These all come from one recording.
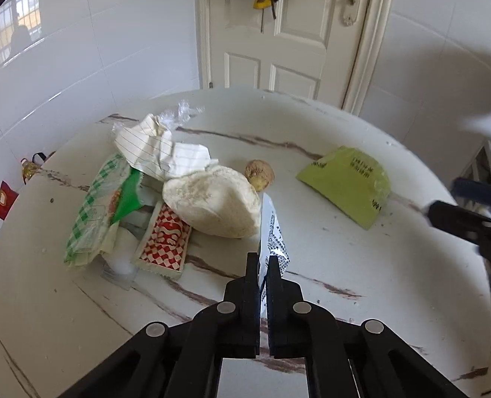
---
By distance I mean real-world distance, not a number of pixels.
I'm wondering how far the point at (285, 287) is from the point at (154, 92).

About 1.437 m, straight-line.

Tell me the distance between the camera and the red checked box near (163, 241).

Maybe 0.215 m.

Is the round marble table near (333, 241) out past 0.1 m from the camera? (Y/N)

Y

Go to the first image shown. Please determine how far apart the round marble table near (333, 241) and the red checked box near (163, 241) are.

About 0.170 m, straight-line.

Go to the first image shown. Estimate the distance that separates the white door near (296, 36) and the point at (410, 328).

Approximately 1.017 m.

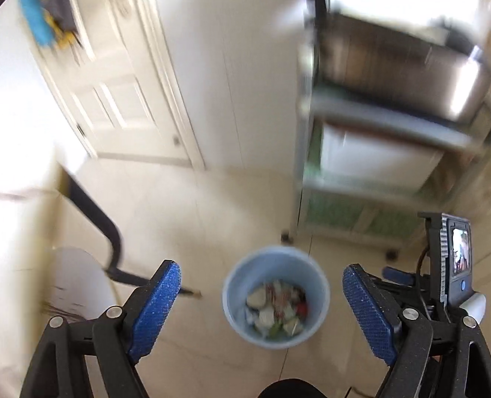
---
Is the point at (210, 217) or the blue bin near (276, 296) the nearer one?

It looks like the blue bin near (276, 296) is nearer.

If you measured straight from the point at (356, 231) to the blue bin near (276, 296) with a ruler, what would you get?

approx 0.279 m

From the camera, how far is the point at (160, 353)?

The depth is 0.619 m.

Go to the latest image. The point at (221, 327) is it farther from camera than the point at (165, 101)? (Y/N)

N

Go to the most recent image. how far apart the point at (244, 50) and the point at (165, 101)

Approximately 0.403 m.

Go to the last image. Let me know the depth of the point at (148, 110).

That's 0.895 m.

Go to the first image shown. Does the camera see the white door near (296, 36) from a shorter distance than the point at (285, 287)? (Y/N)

N

